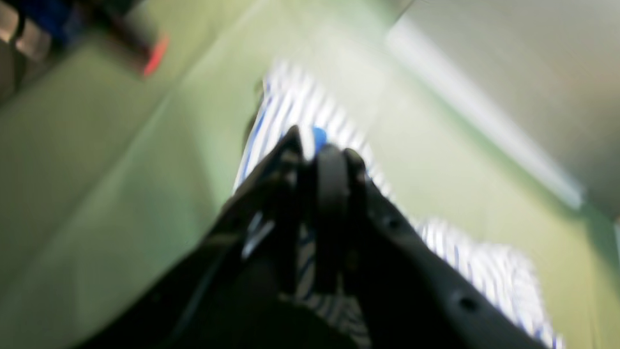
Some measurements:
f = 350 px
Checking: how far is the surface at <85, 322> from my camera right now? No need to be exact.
About 0.27 m from the camera.

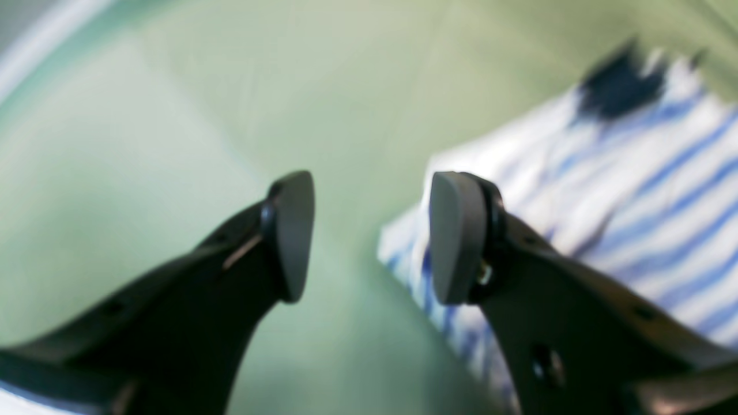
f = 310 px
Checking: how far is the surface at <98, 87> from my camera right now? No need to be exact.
About 0.28 m from the camera.

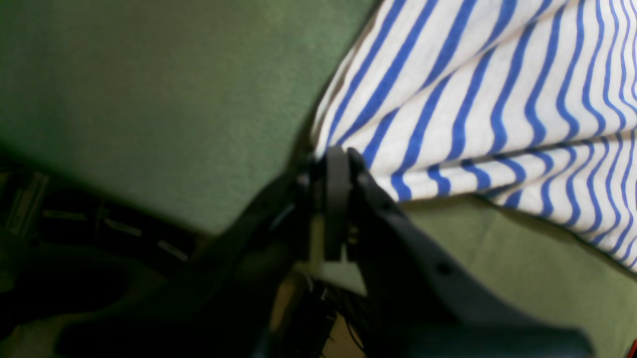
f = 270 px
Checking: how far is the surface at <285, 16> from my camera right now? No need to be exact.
About 0.11 m from the camera.

